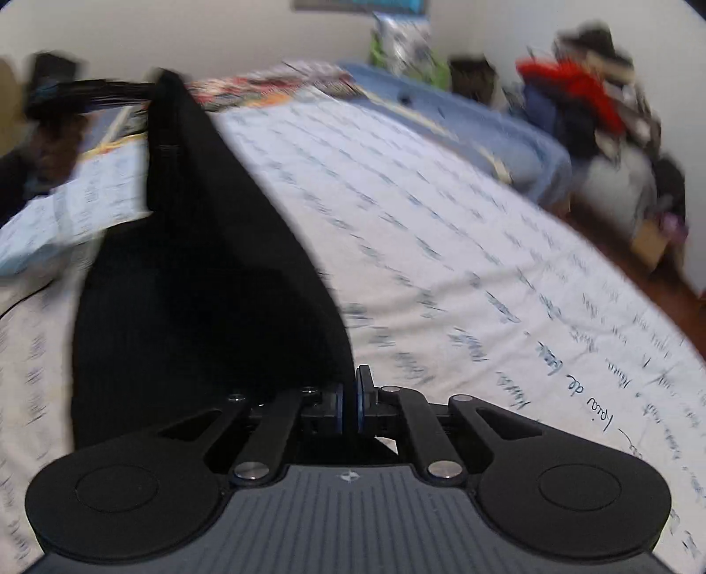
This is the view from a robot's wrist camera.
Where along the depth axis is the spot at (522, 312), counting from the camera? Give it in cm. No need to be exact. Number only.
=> 32
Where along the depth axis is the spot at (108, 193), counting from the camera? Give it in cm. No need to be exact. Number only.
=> 43
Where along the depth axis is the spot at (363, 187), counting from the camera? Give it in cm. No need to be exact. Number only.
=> 47
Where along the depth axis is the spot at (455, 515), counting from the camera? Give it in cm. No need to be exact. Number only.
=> 4
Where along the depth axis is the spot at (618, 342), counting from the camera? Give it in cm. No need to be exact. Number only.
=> 30
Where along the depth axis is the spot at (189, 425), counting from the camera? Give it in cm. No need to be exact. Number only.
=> 7
